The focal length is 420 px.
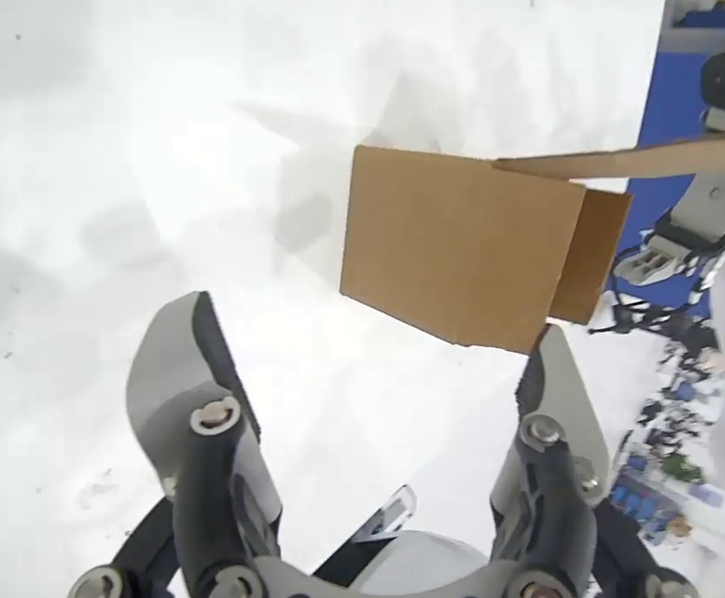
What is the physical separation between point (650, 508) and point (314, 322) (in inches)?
327.14

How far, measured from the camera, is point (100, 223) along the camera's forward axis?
0.149 metres

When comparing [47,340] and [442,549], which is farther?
[442,549]

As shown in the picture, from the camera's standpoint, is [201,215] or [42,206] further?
[201,215]

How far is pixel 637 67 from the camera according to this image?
430 millimetres

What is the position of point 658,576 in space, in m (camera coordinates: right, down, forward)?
(0.052, 0.048, 0.064)

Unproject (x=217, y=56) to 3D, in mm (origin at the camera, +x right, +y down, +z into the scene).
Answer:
(-54, -90, 159)

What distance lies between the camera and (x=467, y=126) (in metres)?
0.272

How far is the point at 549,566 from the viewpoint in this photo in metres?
0.059

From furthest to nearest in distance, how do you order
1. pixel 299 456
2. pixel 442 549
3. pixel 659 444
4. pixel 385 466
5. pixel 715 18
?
pixel 659 444, pixel 715 18, pixel 442 549, pixel 385 466, pixel 299 456

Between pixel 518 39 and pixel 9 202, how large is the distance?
29.9 centimetres

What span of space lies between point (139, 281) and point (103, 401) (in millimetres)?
52

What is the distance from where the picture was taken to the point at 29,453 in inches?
6.04

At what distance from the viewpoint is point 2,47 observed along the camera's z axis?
0.387 ft

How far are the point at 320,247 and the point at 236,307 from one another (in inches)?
2.09

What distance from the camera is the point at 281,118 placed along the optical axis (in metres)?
0.184

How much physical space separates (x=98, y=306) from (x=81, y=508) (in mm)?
93

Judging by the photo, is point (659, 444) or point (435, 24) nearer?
point (435, 24)

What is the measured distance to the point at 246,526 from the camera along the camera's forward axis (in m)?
0.070

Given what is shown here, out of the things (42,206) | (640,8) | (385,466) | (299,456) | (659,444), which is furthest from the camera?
(659,444)

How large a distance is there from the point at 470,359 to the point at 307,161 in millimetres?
254

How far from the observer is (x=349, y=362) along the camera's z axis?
0.266m

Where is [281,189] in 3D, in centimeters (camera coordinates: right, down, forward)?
(-3.7, -5.0, 19.5)
